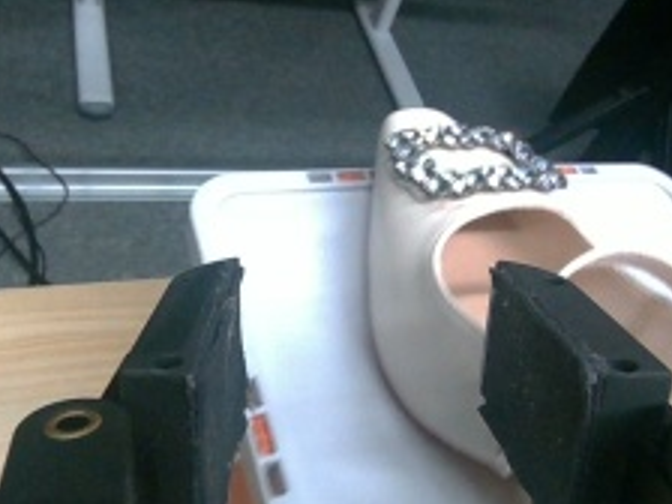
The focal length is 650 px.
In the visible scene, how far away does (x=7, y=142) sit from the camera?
1.245m

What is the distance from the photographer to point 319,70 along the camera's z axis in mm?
1694

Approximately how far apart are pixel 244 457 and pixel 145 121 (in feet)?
4.302

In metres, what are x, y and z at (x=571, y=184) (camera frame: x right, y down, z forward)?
(0.106, -0.030, 0.301)

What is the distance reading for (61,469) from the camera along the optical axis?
0.061 metres

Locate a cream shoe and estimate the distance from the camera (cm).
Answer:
(451, 328), 18.1 cm

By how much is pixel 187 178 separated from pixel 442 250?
116.6cm

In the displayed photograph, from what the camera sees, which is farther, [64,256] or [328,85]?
[328,85]

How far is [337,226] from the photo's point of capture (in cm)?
24.0

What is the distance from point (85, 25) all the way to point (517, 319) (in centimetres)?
157.7

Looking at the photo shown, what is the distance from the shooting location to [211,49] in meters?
1.623

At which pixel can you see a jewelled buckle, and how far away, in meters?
(466, 163), 0.220 meters

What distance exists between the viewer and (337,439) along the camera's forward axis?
18.7 centimetres

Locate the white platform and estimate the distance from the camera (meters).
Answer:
(316,370), 0.200 meters

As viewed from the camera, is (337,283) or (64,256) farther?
(64,256)

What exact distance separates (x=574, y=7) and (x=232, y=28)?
127.0 cm

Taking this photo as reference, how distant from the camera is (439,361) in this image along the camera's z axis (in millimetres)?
183

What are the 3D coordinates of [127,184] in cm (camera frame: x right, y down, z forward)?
(-41.1, -13.2, 127.1)

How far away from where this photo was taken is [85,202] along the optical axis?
1219mm

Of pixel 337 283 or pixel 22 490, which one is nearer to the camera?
pixel 22 490
